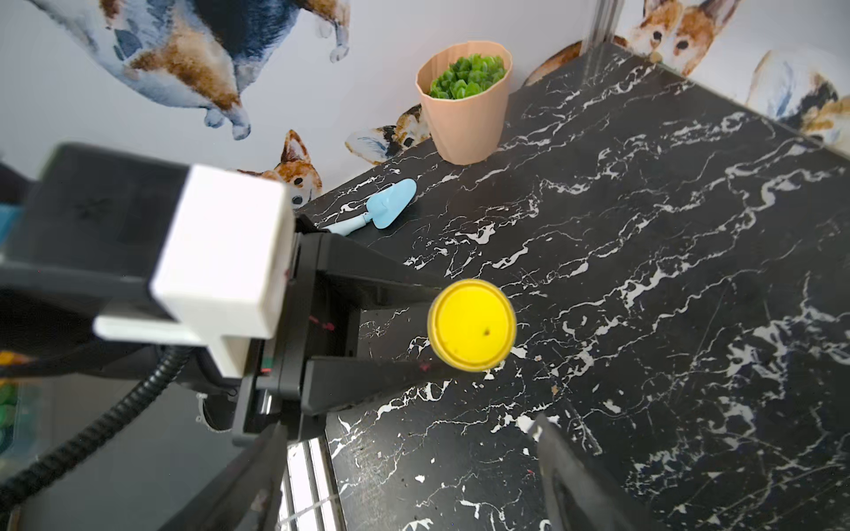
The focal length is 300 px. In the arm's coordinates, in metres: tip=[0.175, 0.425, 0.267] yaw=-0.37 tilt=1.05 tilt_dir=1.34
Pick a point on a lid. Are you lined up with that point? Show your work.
Lid: pixel (473, 325)
Going straight down, the gripper lands at: (469, 463)
Gap right in the picture ≈ 0.021 m
Gap up in the picture ≈ 0.036 m
Picture right, in the arm's axes = (cos(yaw), sin(yaw)) = (cos(-0.37), sin(-0.37)) = (0.932, -0.362)
Picture up, in the arm's axes = (-sin(yaw), cos(yaw)) = (0.362, 0.932)
Move = gap right × picture right + gap up × picture up = 0.021 × (0.932, -0.362) + 0.036 × (0.362, 0.932) = (0.033, 0.026) m
New position = tip + move = (0.175, 0.425) + (0.033, 0.026) = (0.208, 0.451) m
Distance to move = √(0.033² + 0.026²) = 0.042 m
Lined up (within 0.02 m)? 0.042 ≥ 0.02, so no
